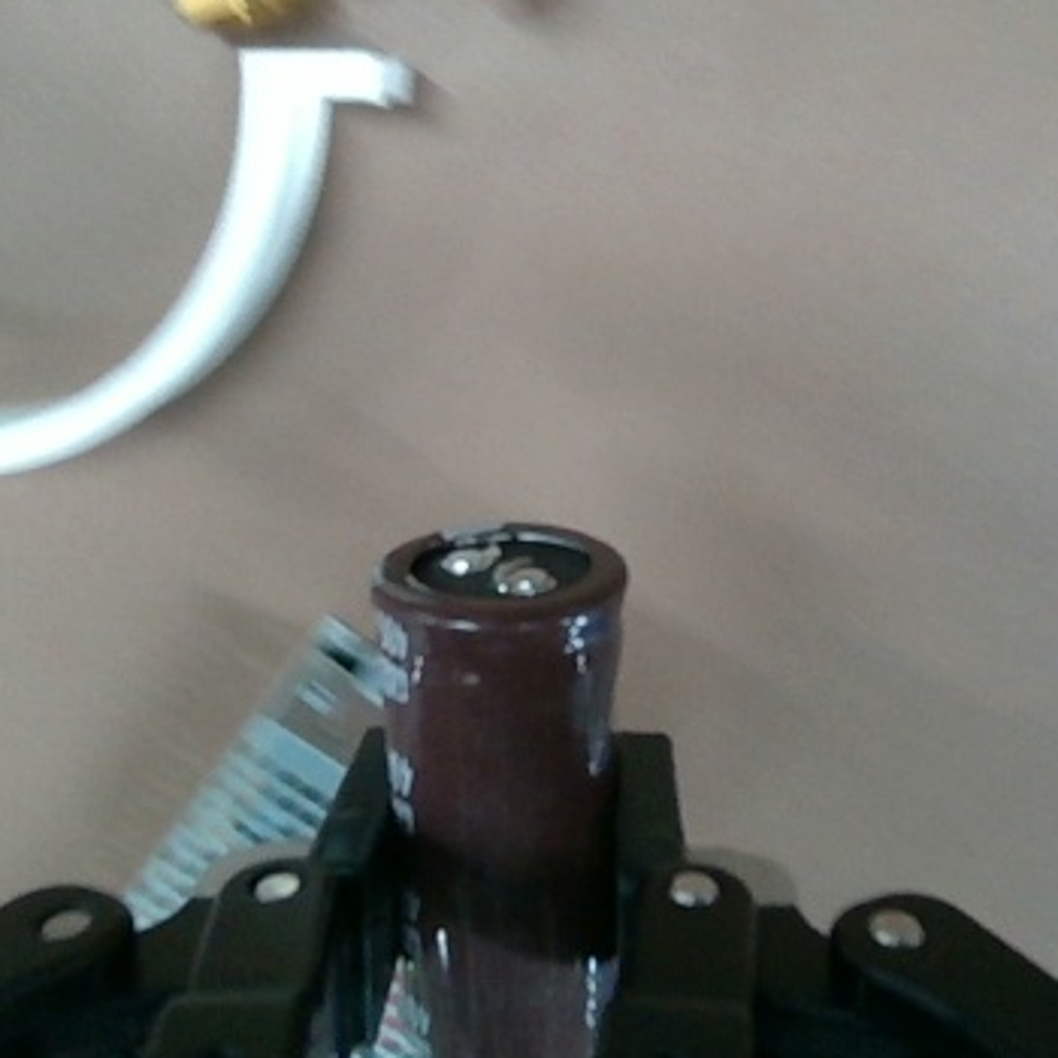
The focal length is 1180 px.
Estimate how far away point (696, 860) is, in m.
0.12
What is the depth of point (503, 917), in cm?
13.3
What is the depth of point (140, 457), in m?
0.27
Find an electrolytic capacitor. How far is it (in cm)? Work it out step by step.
Location: (494, 796)
Edges: (394, 805), (615, 805)
Span in pixels = 615 − 394 = 221 px
Real span ≈ 2.6 cm
Distance = focal length × real span ÷ span in pixels = 1180 × 2.6 ÷ 221 = 13.9 cm
